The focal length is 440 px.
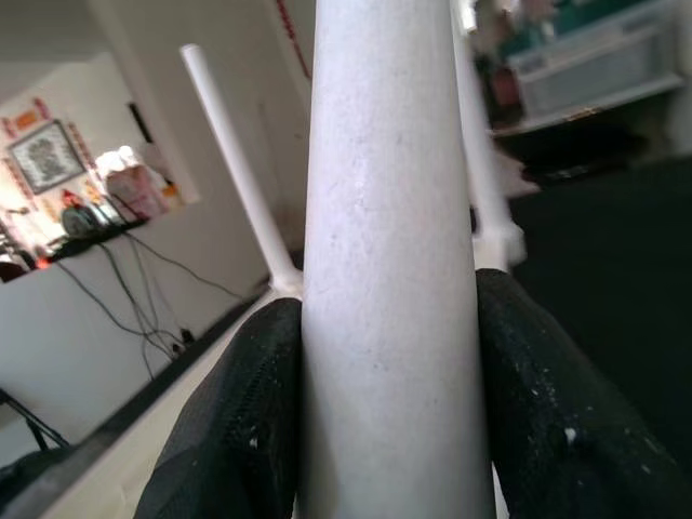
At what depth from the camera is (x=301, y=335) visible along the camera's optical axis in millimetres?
85

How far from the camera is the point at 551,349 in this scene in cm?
6.6

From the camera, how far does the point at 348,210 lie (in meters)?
0.082

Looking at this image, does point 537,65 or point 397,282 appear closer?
point 397,282

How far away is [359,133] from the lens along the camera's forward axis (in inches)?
3.37

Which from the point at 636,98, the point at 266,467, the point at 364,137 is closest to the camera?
the point at 266,467

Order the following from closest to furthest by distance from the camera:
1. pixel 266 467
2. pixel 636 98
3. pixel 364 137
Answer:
pixel 266 467
pixel 364 137
pixel 636 98

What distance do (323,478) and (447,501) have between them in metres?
0.020

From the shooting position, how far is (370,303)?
0.250ft

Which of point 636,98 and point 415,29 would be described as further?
point 636,98

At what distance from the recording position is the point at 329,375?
7.6 cm

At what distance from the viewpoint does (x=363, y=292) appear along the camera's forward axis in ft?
0.253

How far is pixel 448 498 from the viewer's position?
7.0 cm

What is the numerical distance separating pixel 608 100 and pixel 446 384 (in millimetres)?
1056

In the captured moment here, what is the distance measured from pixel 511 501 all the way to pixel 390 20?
0.091 m

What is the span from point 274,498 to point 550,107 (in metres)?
1.054

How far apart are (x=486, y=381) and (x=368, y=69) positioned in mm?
64

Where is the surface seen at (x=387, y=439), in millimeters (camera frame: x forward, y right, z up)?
(71, 7, -30)

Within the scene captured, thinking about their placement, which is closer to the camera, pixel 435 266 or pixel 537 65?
pixel 435 266

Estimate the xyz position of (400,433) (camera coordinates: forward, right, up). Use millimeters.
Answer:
(71, 9, -29)

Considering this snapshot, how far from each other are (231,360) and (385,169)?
4.4cm

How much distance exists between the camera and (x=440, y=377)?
7.3cm

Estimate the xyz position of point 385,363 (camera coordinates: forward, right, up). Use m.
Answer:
(0.073, 0.006, -0.018)
